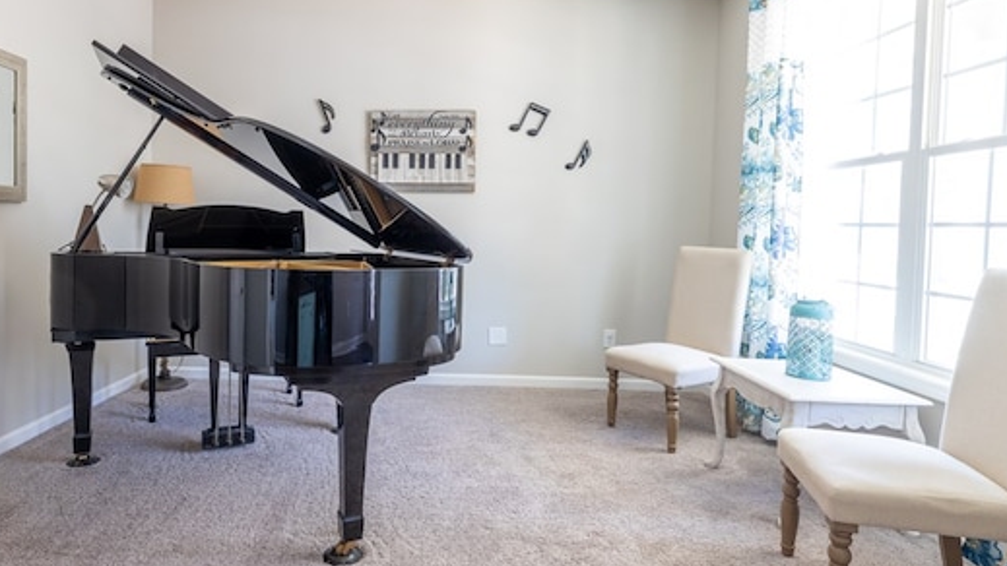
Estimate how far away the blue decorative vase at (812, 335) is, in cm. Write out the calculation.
Endpoints: (812, 299), (809, 380)
Actual size ≈ 31.2 cm
Size in the image = √((812 − 809)² + (380 − 299)²) = 81 px
Focal length ≈ 570 px
Distance from the camera = focal length × actual size / size in the image = 570 × 31.2 / 81 = 219.6 cm
